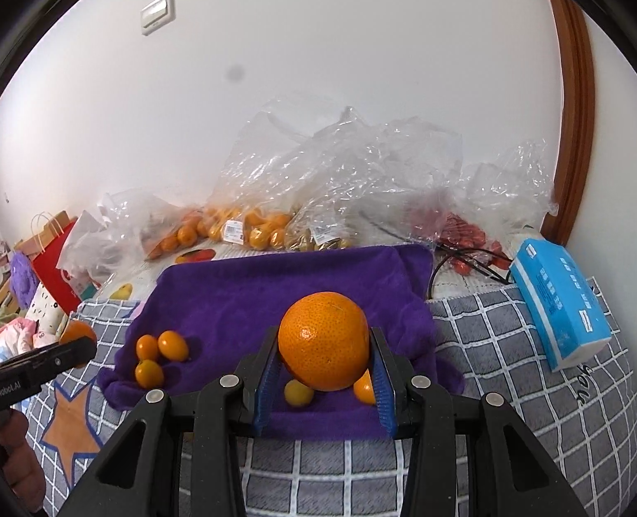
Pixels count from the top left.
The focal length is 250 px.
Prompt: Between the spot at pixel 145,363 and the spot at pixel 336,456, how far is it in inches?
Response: approximately 8.3 inches

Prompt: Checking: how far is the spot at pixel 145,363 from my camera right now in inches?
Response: approximately 8.1 inches

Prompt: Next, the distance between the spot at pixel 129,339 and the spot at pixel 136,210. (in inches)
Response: approximately 8.7 inches

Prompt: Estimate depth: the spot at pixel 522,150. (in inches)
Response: approximately 10.7 inches

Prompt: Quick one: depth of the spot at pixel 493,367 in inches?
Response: approximately 7.5 inches

